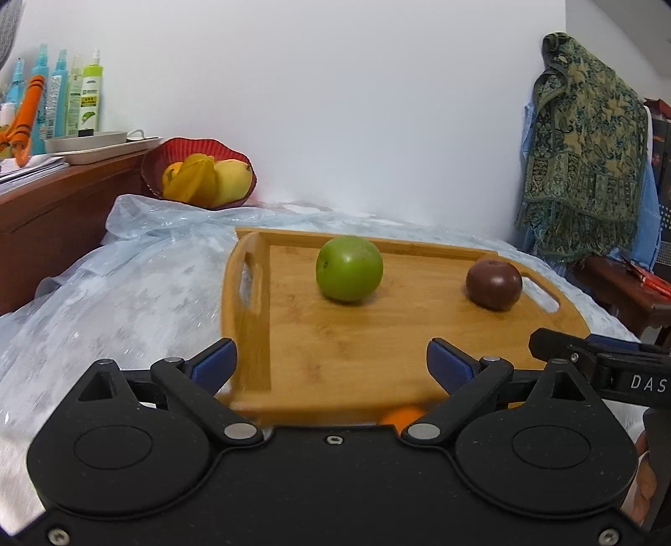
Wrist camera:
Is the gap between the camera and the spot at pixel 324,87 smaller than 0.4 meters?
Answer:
no
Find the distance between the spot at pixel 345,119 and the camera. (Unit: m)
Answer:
It's 0.653 meters away.
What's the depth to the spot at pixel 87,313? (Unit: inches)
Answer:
Maybe 8.6 inches.
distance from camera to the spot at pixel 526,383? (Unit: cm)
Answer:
That's 8.1 centimeters.
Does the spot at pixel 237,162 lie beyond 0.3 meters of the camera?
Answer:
yes
